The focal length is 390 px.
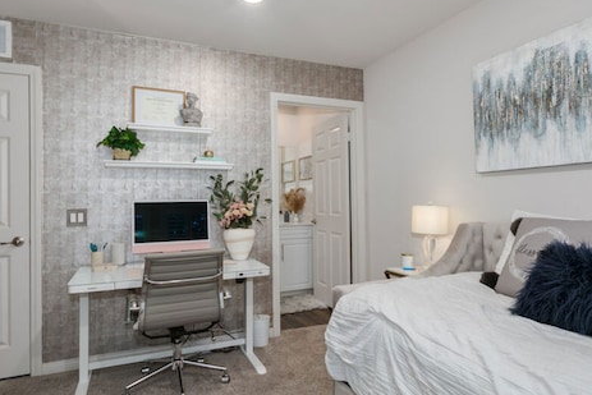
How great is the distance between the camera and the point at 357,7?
8.75 feet

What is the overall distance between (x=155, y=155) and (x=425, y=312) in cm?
243

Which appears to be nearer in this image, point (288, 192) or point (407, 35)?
point (407, 35)

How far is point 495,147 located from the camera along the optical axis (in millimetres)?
2475

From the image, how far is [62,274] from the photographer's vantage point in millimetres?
2911

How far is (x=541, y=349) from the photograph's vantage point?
1188mm

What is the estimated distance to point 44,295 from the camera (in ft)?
9.41

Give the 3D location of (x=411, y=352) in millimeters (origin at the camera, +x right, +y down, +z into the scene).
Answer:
(422, 564, 1424)

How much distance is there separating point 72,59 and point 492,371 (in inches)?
129

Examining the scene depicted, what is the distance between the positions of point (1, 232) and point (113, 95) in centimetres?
124

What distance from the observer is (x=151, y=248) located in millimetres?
2923

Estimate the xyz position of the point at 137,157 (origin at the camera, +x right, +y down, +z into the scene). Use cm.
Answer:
(-125, -32, 308)

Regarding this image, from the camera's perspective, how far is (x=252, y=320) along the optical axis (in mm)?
3082

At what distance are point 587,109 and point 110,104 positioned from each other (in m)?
3.14

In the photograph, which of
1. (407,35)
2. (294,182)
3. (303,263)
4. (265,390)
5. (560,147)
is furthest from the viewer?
(294,182)

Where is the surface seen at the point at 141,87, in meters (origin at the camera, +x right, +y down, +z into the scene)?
(-1.23, -0.88, 3.11)

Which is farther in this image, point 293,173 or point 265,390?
point 293,173

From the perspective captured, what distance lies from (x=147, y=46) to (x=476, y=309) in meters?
3.01

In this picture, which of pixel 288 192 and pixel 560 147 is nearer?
pixel 560 147

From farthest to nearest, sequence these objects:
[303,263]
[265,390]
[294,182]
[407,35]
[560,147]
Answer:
[294,182], [303,263], [407,35], [265,390], [560,147]

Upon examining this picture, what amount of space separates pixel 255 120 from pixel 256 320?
1726mm

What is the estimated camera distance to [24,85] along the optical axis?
9.23 feet

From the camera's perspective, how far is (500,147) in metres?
2.44
